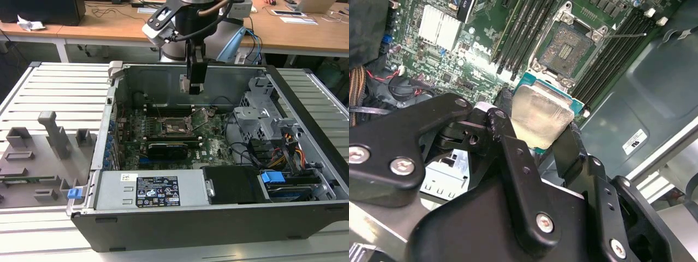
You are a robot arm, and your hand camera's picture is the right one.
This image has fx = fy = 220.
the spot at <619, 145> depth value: 25.9 cm.
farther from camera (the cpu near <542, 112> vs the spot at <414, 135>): The cpu near <542, 112>.
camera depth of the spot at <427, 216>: 5.8 cm.
